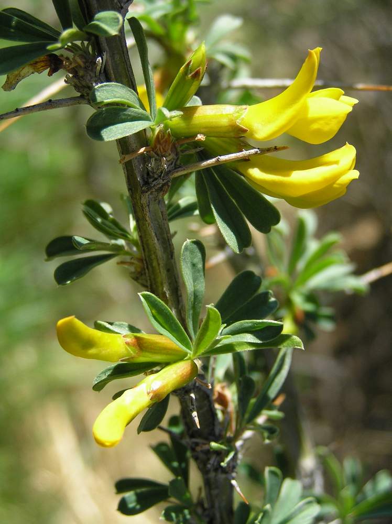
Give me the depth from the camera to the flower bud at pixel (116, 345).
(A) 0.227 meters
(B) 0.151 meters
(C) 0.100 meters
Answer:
(C)
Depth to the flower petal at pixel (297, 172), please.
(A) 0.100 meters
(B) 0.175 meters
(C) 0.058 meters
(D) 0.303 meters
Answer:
(A)
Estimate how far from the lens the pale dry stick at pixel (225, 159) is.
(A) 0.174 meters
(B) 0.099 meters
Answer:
(B)
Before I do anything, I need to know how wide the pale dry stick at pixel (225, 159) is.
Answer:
0.001 meters
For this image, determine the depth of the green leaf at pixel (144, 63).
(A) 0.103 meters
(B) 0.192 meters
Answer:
(A)
